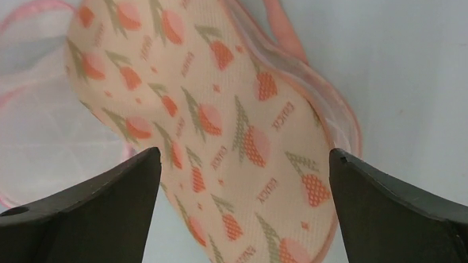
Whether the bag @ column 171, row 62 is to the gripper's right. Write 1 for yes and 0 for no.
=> 0
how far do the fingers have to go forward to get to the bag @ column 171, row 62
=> ~0.134 m
